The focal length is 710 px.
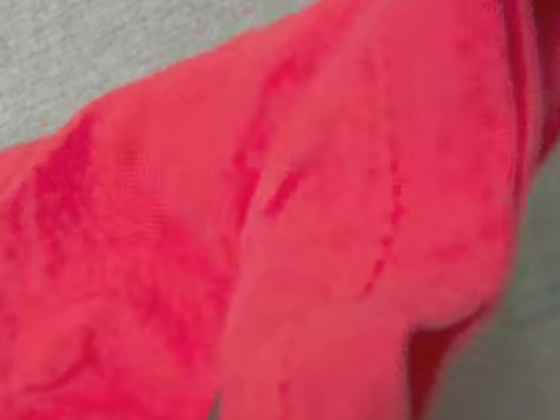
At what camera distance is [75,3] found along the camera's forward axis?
173 mm

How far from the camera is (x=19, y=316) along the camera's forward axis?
0.515 ft

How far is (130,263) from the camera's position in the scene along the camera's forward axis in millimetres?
151

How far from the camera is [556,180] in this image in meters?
0.13

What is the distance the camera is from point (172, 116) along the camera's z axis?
0.487 ft

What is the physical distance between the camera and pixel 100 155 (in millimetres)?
154

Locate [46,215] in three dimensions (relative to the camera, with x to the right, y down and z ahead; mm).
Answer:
(-52, 1, 156)

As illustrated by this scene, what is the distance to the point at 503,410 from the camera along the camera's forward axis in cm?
12.8

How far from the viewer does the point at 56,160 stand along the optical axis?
156mm

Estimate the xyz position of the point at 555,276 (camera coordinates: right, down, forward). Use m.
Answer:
(0.051, 0.012, 0.128)

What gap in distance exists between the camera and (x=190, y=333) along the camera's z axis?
0.14 metres
